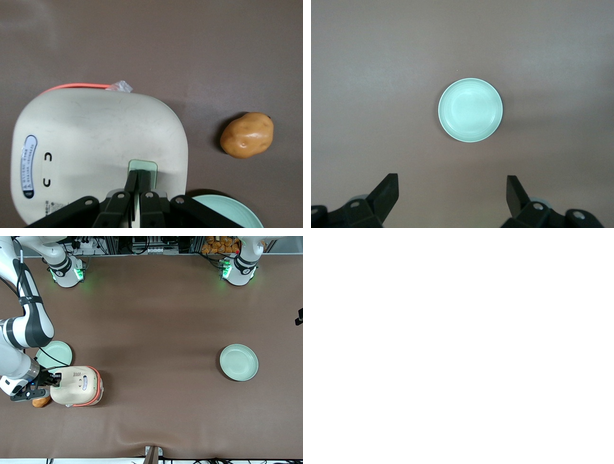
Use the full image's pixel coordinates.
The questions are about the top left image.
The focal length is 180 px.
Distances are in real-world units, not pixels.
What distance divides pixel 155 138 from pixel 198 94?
202 millimetres

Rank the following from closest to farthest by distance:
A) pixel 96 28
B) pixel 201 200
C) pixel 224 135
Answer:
pixel 224 135 → pixel 201 200 → pixel 96 28

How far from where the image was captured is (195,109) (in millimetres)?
343

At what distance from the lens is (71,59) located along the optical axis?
36.1cm

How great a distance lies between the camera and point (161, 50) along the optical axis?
34.6 centimetres

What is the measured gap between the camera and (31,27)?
0.366 meters

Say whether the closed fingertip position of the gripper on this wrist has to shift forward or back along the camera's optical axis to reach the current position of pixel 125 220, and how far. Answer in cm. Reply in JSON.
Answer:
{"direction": "back", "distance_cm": 5.3}

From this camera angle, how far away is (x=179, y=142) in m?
0.174

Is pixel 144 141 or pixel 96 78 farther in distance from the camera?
pixel 96 78

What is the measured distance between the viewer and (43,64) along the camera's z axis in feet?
1.201

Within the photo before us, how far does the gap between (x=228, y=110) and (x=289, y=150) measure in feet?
0.436

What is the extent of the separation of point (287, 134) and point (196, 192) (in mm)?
200

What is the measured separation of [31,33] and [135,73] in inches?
9.05

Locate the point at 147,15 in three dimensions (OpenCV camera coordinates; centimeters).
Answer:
(-1.2, -18.8, 34.6)

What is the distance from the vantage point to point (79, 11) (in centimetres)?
35.7

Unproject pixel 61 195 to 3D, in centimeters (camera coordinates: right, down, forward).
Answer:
(-9.0, 7.9, 17.5)

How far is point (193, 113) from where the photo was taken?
344 mm

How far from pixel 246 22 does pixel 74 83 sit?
347 mm

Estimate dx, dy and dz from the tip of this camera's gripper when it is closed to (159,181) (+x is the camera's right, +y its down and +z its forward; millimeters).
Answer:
(15, 8, 14)

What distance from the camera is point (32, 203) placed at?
0.179 meters

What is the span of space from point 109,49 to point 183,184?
0.285 m

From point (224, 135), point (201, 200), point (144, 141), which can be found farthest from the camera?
point (201, 200)

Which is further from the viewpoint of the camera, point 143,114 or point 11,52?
point 11,52

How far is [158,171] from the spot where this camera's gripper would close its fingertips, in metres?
0.019

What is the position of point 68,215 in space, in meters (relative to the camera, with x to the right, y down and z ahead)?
(-0.043, 0.051, 0.091)

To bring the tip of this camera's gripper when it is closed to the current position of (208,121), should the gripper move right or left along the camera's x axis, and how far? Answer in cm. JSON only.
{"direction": "right", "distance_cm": 11.2}

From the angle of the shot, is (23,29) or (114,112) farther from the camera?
(23,29)
